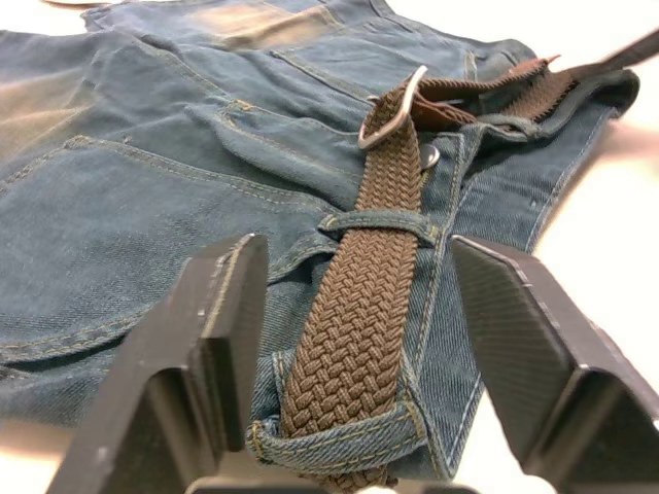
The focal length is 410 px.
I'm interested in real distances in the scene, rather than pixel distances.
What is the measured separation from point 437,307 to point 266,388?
6.3 centimetres

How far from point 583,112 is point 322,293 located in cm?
18.6

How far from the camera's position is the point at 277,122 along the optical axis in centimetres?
22.9

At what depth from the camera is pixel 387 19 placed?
1.312 ft

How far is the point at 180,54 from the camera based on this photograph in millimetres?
290

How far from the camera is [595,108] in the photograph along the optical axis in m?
0.223

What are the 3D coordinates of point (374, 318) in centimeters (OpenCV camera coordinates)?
(1.4, 2.2, 12.3)

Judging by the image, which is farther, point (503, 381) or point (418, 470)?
point (418, 470)

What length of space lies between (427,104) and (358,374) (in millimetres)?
141

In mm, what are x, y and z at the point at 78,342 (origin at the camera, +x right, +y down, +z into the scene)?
(-80, 31, 130)

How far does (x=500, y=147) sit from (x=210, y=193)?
142mm

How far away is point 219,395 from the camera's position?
2.44 inches

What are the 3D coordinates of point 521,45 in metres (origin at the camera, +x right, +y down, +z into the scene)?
(0.159, -0.165, 0.333)

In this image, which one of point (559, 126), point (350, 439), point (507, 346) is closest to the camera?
point (507, 346)

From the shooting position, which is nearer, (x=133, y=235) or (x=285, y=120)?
(x=133, y=235)

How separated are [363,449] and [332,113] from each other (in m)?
0.191

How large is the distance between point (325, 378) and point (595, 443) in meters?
0.063

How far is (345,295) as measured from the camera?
134mm

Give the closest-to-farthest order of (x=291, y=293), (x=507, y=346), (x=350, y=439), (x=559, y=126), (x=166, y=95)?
(x=507, y=346), (x=350, y=439), (x=291, y=293), (x=559, y=126), (x=166, y=95)

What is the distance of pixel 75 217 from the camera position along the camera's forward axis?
0.173 metres

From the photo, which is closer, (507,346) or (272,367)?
(507,346)

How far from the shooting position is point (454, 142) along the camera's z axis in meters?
0.198

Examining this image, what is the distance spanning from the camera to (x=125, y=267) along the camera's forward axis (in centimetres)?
15.4
